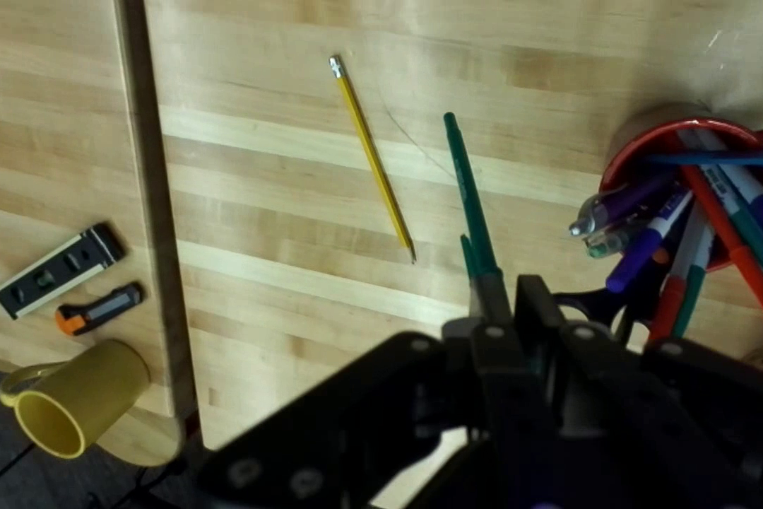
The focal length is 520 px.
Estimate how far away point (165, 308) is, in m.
0.574
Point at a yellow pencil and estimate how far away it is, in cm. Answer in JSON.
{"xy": [340, 75], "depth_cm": 39.3}
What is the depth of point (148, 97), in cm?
47.3
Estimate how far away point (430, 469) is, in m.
0.121
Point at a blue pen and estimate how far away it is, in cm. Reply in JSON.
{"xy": [645, 244], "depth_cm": 27.4}
